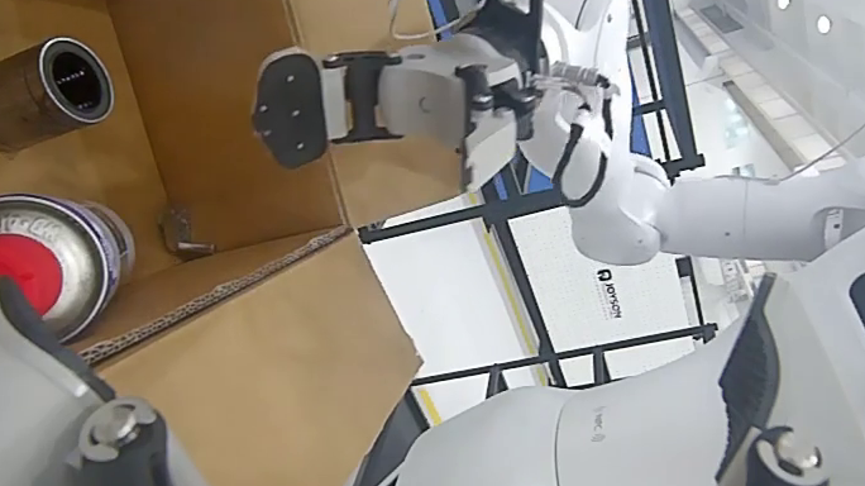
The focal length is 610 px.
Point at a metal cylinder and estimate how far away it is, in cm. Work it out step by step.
Location: (52, 89)
Edges: (19, 52), (48, 137)
Apparent size = sqrt((48 - 19)**2 + (137 - 52)**2) = 90 px
Real size ~ 4.8 cm
Distance from the camera = focal length * real size / apparent size = 610 * 4.8 / 90 = 32.5 cm
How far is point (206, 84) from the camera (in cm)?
46.8
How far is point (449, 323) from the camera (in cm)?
278.2
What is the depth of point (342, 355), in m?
0.379
